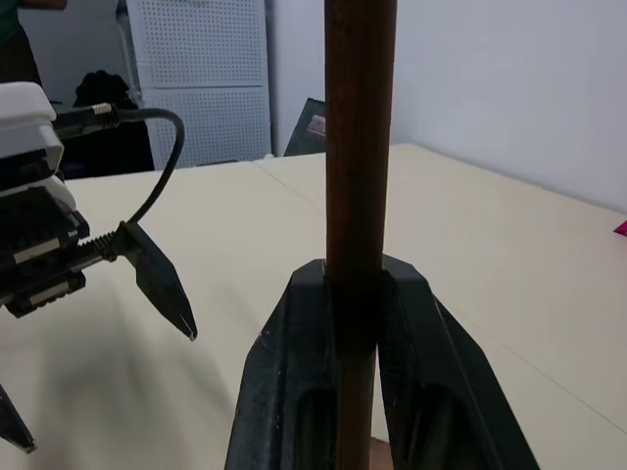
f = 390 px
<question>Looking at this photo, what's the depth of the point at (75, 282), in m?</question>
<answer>0.207 m.</answer>
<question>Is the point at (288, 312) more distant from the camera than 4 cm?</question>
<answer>Yes.</answer>
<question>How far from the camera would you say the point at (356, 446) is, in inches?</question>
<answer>3.9 in.</answer>
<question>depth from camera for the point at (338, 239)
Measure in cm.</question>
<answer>7.9 cm.</answer>
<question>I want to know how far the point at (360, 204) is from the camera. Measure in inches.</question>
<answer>2.9 in.</answer>
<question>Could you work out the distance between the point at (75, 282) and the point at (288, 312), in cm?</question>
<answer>18.3 cm.</answer>
